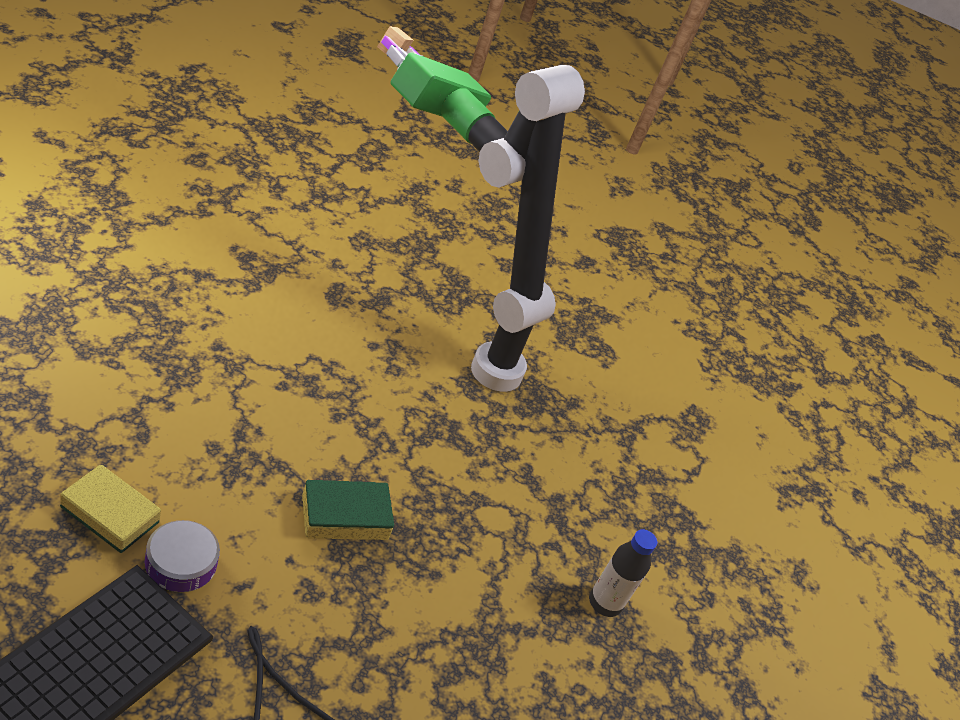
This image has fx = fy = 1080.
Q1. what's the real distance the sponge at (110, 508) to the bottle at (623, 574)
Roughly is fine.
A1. Straight line: 0.6 metres.

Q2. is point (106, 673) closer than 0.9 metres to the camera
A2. no

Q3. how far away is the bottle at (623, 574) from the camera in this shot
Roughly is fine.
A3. It's roughly 1.4 metres from the lens.

